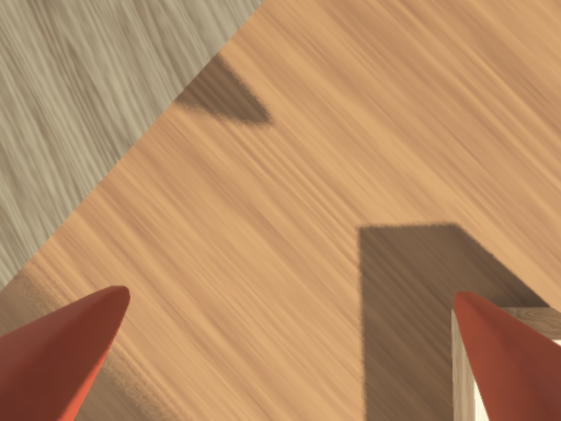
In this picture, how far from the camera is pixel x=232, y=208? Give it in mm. Depth: 238 mm.
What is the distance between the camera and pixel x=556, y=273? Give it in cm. Somewhere near 20.4 cm.
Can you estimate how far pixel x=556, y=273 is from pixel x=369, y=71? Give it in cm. About 13.5 cm, straight-line.
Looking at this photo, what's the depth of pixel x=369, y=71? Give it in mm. The depth is 220 mm.
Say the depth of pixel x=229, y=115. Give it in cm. 23.6 cm, roughly.
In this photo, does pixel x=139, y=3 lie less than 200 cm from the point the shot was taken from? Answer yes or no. Yes
